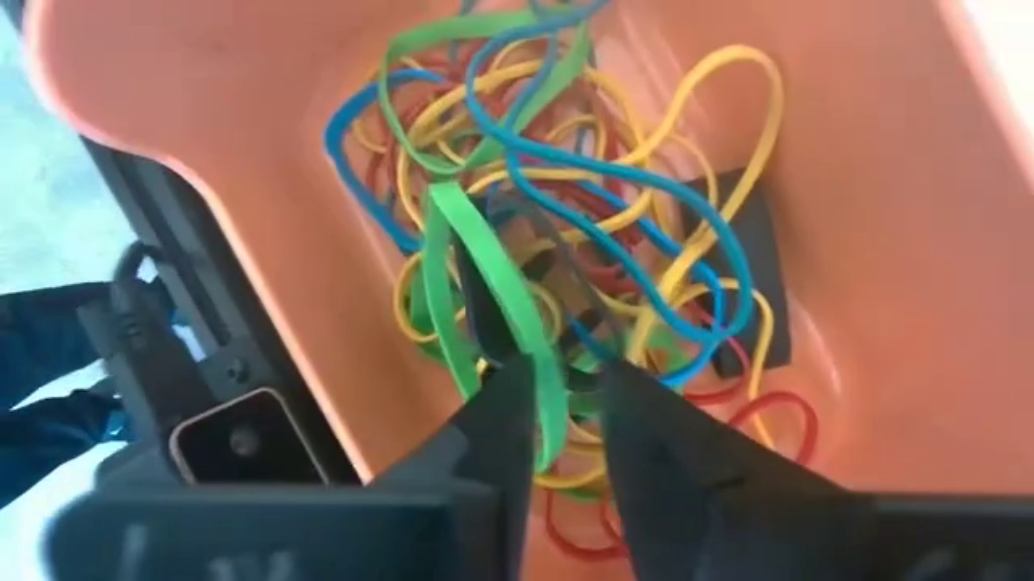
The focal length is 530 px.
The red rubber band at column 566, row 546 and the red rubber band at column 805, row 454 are 7.9 cm apart.
